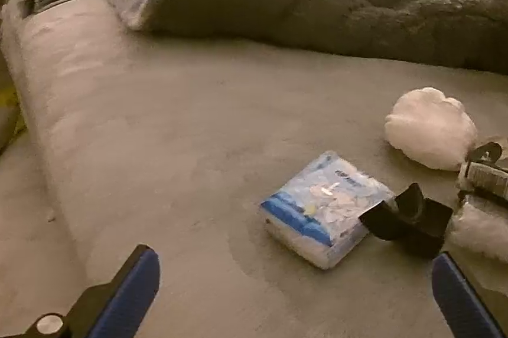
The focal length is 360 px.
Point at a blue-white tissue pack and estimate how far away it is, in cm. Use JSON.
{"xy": [326, 207], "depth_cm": 21.1}
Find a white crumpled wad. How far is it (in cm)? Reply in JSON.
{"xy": [432, 128], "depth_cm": 25.2}
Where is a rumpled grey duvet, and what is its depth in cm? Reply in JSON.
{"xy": [444, 19], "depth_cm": 36.5}
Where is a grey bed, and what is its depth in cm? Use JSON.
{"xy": [190, 137], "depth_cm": 30.7}
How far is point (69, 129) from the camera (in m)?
0.347
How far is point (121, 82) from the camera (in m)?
0.401
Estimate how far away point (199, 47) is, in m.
0.455
